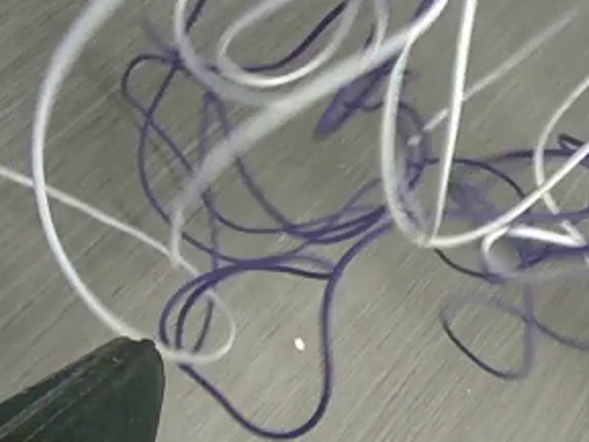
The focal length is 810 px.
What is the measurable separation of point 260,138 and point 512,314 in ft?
0.525

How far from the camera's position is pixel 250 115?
1.134 ft

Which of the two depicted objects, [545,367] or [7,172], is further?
[545,367]

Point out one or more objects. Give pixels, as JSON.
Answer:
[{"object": "cables", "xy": [430, 134]}]

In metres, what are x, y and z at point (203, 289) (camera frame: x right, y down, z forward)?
(-0.034, 0.027, 0.321)

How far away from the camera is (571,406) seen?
0.416m

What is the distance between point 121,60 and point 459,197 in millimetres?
171

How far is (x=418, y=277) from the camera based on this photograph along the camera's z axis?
1.235ft

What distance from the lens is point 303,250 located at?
350 millimetres

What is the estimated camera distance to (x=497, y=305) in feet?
1.306

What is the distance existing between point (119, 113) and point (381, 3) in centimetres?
13.7

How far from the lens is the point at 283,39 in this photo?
1.167 ft

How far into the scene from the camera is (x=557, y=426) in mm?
409

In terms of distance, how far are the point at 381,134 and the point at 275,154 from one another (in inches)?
2.08

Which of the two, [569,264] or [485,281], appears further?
[569,264]

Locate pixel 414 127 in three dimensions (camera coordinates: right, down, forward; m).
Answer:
(0.058, -0.045, 0.384)

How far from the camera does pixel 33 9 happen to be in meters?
0.309

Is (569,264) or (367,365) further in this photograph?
(569,264)
